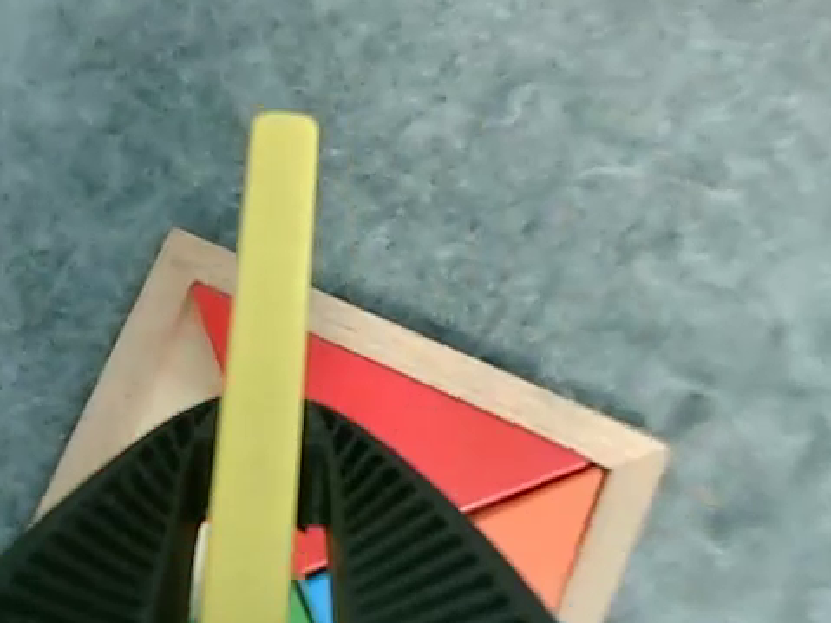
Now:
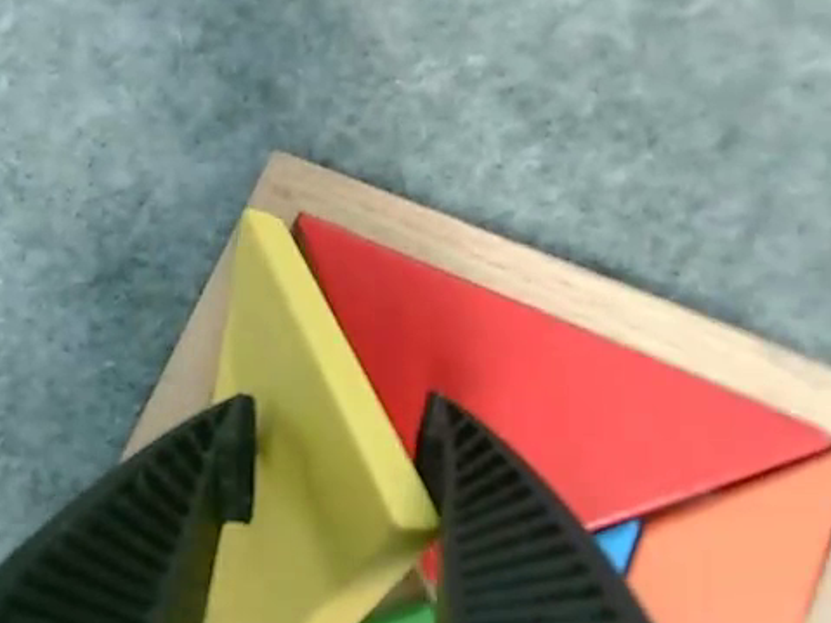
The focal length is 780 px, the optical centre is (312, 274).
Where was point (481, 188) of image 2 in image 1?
[340, 258]
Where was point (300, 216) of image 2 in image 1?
[194, 283]
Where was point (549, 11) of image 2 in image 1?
[399, 112]
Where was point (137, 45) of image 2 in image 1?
[55, 121]
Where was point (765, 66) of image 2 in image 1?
[561, 167]
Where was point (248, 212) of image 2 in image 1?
[152, 283]
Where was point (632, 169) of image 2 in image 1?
[457, 246]
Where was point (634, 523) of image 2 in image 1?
hidden
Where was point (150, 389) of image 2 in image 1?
[73, 422]
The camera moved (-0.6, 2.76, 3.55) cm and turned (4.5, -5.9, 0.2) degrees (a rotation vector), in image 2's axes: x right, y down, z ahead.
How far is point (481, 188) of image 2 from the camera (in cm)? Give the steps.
In image 1: (340, 258)
Lens distortion: small
Without the rotation = (340, 258) rotated by (-4.5, 5.9, -0.2) degrees = (421, 319)
Parallax in y = 319 - 188 = 131 px
Pixels from centre = 319 - 274 = 45 px
Depth = (focal length * move down - pixels from centre * move ahead) / parallax = (780 * 2.76 - 45 * 3.55) / 131 = (2152.8 - 159.75) / 131 = 1993.05 / 131 = 15.2 cm
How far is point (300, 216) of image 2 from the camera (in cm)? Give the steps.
In image 1: (194, 283)
Lens distortion: small
Without the rotation = (194, 283) rotated by (-4.5, 5.9, -0.2) degrees = (275, 344)
Parallax in y = 344 - 216 = 128 px
Pixels from centre = 344 - 274 = 70 px
Depth = (focal length * move down - pixels from centre * move ahead) / parallax = (780 * 2.76 - 70 * 3.55) / 128 = (2152.8 - 248.5) / 128 = 1904.3 / 128 = 14.9 cm
